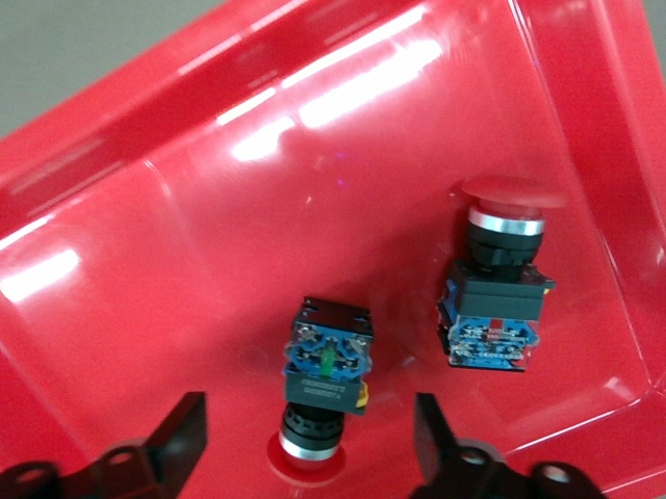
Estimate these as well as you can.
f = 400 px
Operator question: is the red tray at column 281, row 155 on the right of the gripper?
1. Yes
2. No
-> 2.
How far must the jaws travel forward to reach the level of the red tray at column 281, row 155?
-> 19 millimetres
